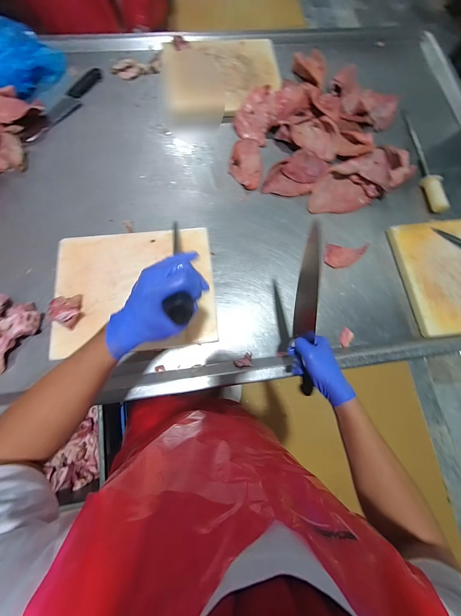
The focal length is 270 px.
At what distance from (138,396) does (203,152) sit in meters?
0.69

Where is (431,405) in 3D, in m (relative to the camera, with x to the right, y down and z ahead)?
(1.017, 0.474, 1.446)

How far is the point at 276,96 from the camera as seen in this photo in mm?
759

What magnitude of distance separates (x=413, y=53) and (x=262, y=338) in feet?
3.70

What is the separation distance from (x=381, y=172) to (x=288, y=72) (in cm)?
49.4

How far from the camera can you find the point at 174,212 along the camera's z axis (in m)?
0.71

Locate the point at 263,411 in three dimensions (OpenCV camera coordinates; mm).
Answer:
(155, 485, 1360)

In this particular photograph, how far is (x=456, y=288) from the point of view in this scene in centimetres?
68.5

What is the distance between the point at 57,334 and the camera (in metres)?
0.58

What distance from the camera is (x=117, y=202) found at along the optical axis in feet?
2.27

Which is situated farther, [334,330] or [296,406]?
[296,406]

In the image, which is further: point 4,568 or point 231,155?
point 231,155

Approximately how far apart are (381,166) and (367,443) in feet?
2.31

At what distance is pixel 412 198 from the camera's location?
30.20 inches

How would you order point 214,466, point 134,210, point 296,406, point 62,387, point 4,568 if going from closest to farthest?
1. point 4,568
2. point 214,466
3. point 62,387
4. point 134,210
5. point 296,406

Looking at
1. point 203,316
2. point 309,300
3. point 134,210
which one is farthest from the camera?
point 134,210

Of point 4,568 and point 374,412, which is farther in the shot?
point 374,412

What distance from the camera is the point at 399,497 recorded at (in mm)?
402

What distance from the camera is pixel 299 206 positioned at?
29.01 inches

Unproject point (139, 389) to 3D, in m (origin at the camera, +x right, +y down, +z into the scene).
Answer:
(-0.198, 0.168, 0.584)

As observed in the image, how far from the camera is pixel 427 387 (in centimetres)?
146.2

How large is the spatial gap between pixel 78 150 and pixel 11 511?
0.82 meters

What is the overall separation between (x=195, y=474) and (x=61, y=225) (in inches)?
26.32
